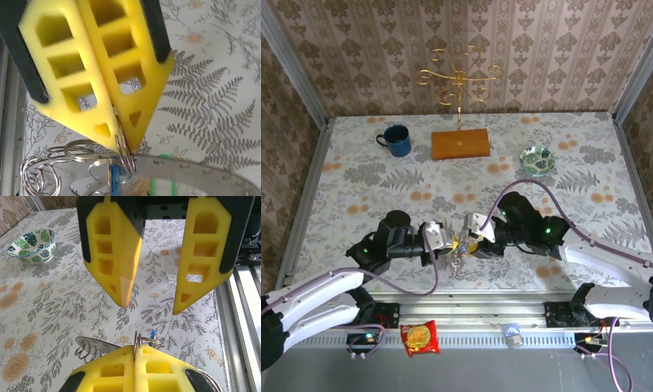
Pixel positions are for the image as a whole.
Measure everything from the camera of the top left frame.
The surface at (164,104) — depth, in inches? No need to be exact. about 11 inches
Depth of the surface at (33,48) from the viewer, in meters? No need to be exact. about 0.09 meters
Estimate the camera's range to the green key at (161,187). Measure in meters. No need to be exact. about 0.24 meters
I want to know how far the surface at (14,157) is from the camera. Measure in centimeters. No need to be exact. about 26 centimeters
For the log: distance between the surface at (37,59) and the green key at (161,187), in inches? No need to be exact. about 7 inches
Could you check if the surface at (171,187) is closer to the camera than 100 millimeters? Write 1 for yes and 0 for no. 0
